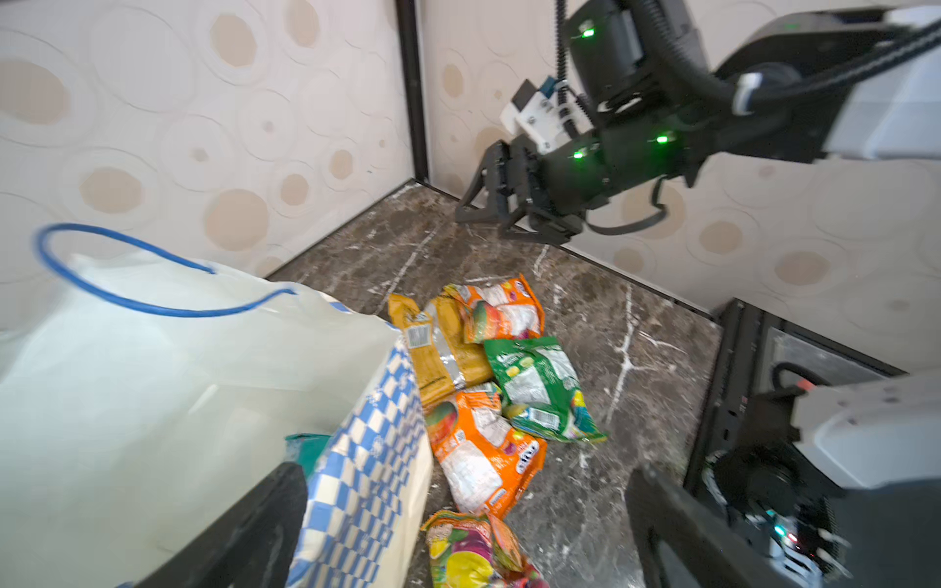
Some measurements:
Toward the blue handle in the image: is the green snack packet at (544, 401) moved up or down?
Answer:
up
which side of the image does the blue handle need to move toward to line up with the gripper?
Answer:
right
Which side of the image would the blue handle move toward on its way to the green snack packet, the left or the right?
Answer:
right
